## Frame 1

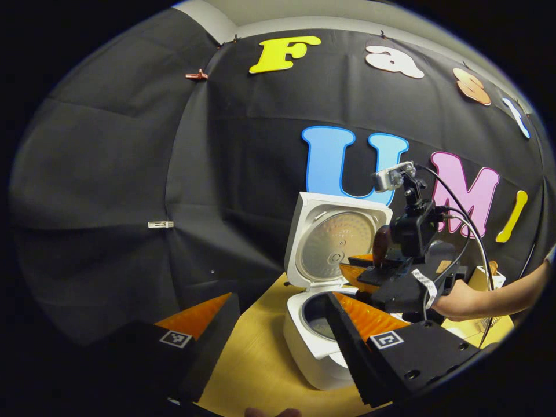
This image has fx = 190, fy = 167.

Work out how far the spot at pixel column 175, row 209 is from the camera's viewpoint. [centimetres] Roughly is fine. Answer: 64 cm
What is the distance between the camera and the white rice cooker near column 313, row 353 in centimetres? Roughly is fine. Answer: 20 cm
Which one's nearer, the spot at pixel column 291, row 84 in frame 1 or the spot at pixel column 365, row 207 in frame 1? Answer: The spot at pixel column 365, row 207 in frame 1
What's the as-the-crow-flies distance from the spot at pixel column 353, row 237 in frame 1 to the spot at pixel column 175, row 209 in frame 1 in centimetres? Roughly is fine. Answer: 63 cm
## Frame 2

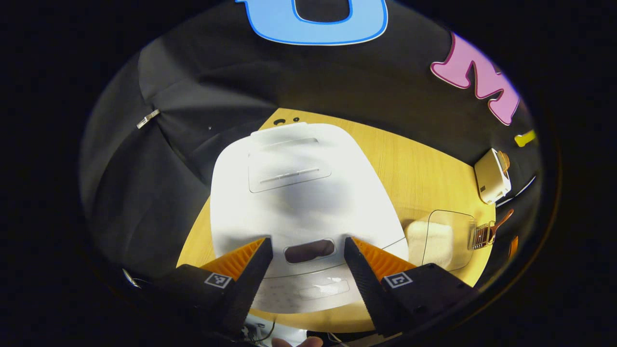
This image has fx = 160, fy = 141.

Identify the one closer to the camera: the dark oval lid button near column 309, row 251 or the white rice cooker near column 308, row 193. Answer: The dark oval lid button
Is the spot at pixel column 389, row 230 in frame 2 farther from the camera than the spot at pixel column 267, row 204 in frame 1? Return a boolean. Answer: False
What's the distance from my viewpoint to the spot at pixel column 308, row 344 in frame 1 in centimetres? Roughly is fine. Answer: 23 cm
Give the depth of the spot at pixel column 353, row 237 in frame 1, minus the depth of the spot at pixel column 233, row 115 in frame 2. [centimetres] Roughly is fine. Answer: -15 cm
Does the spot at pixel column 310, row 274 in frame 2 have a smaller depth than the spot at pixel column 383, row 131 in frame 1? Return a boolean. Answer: True
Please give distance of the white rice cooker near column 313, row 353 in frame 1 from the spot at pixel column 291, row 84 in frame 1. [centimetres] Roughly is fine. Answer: 83 cm
